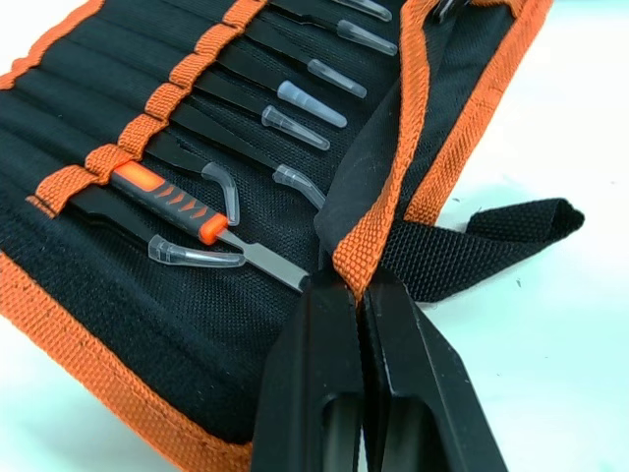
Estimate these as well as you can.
From this vantage point, how far off is the orange handle located at 161,197?
113 mm
Looking at this photo, what's the depth of point 175,160?
125 mm
What distance is point 478,188 from the camera at?
121 mm
Estimate depth: point 235,378.
90 mm
Looking at this photo, what's the depth of point 431,297?
99 mm
